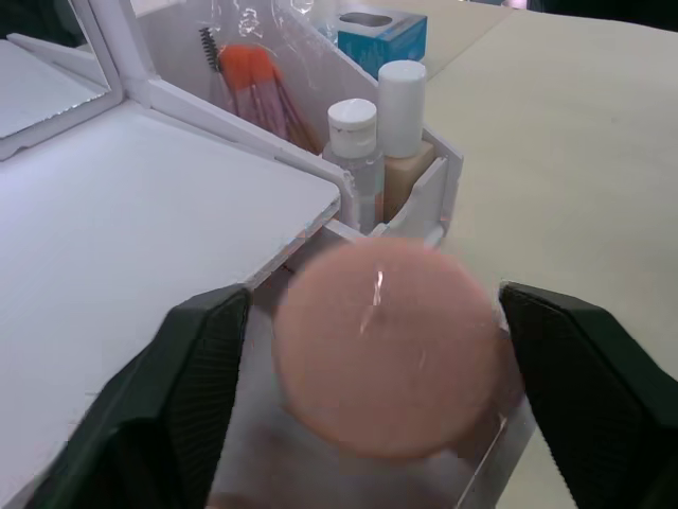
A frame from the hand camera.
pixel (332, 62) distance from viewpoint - 0.24 meters.
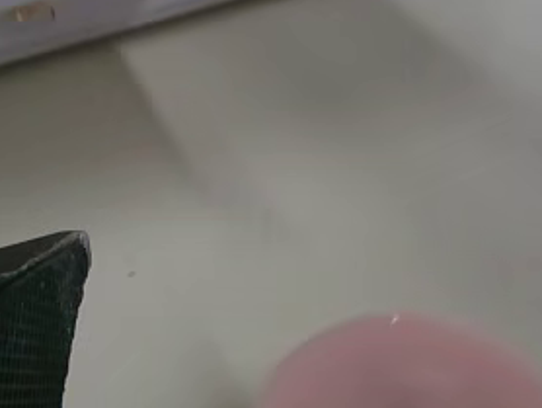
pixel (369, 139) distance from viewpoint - 0.19 meters.
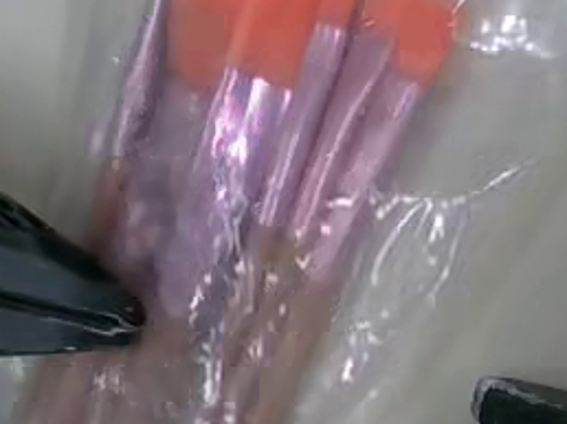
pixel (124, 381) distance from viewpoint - 0.16 meters.
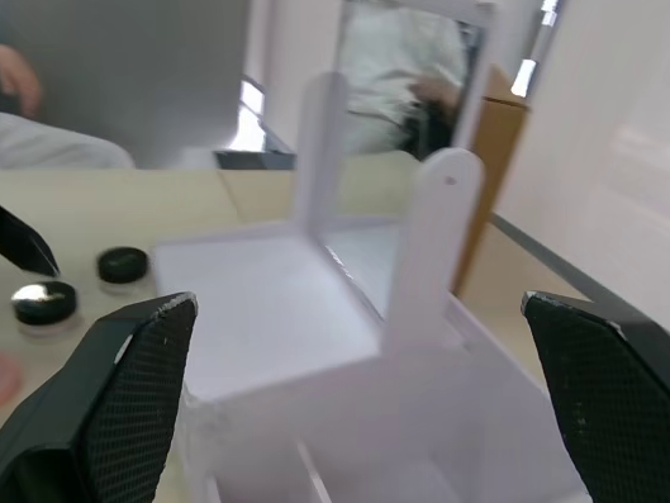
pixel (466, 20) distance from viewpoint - 0.23 meters.
